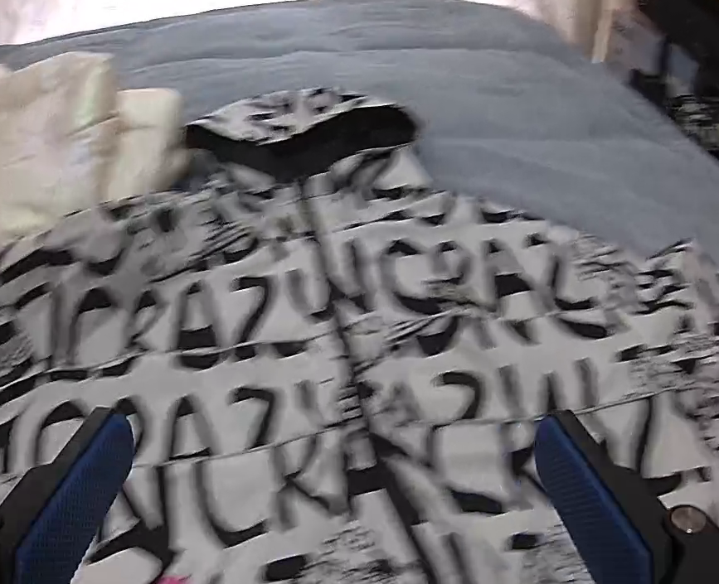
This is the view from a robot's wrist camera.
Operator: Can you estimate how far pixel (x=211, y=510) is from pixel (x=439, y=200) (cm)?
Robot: 46.4 centimeters
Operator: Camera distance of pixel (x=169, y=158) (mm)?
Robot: 587 millimeters
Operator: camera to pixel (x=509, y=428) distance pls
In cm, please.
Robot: 41.5 centimeters
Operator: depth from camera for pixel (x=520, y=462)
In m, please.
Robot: 0.388 meters
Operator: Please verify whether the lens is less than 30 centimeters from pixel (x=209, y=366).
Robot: no
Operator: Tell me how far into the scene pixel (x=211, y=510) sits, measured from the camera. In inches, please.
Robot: 13.6 inches
